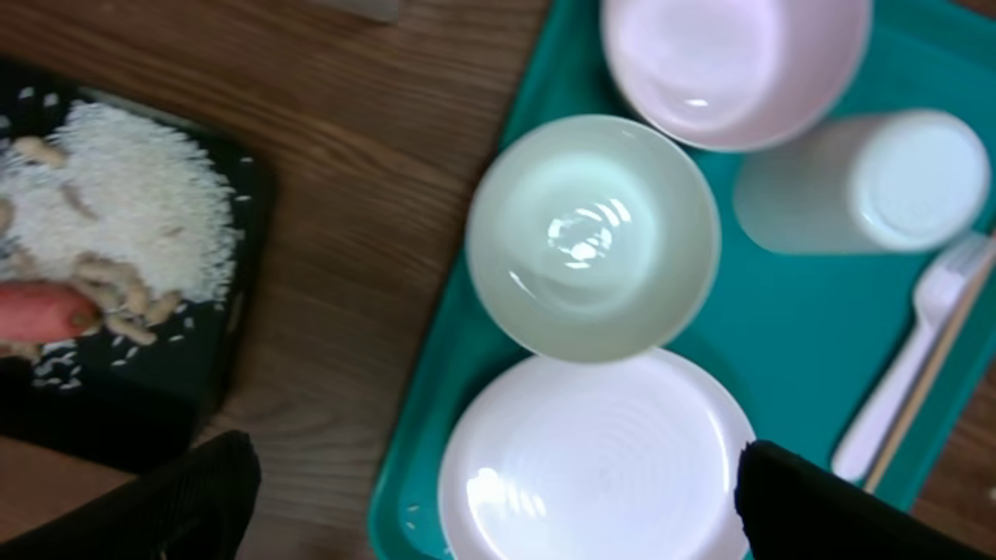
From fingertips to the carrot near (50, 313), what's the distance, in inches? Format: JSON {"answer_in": 11.0}
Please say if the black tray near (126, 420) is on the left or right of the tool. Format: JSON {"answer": "left"}
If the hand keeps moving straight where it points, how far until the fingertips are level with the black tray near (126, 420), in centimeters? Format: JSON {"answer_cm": 15.7}
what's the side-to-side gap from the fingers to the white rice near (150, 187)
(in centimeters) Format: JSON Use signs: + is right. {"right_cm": -19.0}
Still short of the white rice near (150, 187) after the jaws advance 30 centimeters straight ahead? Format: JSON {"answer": false}
